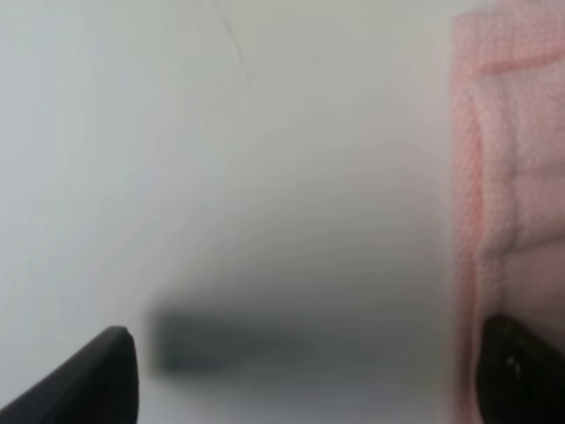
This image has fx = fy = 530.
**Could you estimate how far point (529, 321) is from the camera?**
About 12.1 cm.

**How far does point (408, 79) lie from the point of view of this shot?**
That's 10.6 cm.

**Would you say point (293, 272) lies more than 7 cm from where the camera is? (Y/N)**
Y

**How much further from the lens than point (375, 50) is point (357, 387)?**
2.6 cm.

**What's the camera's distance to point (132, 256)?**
The camera is 12.2 cm from point (132, 256).

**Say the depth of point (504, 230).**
It's 11.3 cm away.

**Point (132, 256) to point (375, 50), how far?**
6.9 cm or so.

